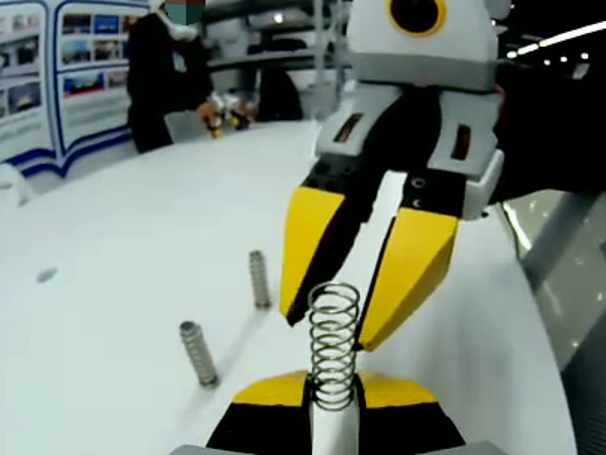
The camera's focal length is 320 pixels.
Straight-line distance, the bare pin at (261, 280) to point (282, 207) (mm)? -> 257 millimetres
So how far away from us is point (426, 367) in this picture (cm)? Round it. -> 21 centimetres
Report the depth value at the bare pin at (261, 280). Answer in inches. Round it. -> 11 inches
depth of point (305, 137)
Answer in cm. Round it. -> 121 centimetres
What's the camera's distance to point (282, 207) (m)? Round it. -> 0.52 metres
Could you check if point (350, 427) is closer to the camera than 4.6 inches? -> no
